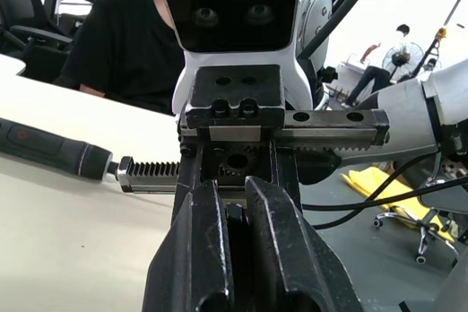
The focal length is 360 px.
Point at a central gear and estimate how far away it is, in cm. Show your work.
Location: (240, 158)
Edge pixels: (221, 160), (257, 160)
Size in pixels = 257 − 221 = 36 px
Actual size ≈ 1.4 cm
Distance = focal length × actual size / size in pixels = 360 × 1.4 / 36 = 14.0 cm
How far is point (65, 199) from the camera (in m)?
0.388
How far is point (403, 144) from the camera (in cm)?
29.6
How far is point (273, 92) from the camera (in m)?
0.127
